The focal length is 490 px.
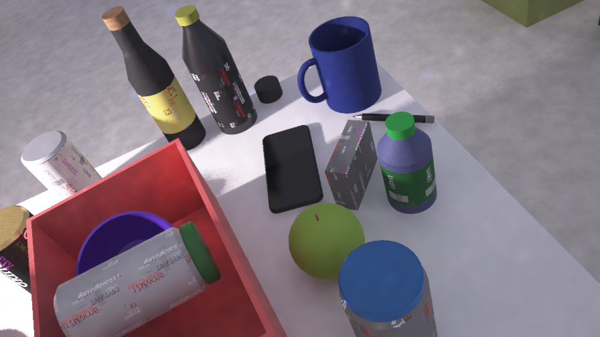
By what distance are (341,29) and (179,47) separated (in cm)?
195.3

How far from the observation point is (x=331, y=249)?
1.638ft

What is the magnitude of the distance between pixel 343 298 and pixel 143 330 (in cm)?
28.7

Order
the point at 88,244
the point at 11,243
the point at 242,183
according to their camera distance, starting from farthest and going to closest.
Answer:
the point at 242,183 → the point at 11,243 → the point at 88,244

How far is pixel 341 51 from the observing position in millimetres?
650

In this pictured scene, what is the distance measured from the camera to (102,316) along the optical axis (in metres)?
0.447

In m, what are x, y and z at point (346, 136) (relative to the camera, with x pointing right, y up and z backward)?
(0.057, 0.040, -0.597)

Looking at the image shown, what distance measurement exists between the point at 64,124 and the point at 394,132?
2172mm

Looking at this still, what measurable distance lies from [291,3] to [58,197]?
6.619 ft

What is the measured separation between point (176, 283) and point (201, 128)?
36.1cm

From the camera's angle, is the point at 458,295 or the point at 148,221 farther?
the point at 148,221

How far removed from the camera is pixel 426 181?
0.546m

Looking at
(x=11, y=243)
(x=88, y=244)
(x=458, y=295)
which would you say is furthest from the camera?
(x=11, y=243)

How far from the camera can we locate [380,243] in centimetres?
42.4

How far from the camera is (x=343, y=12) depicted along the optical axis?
2.301 m

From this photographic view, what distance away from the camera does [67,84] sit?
2.562 meters

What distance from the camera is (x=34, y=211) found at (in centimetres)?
77.6

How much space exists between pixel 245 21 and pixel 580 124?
1.638m

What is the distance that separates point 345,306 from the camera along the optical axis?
1.356ft

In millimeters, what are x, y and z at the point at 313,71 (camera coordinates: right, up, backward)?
(23, 163, -824)

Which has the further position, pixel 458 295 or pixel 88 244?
pixel 88 244

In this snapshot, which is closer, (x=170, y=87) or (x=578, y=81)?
(x=170, y=87)

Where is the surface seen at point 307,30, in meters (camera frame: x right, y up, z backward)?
(0.033, 0.644, -2.282)
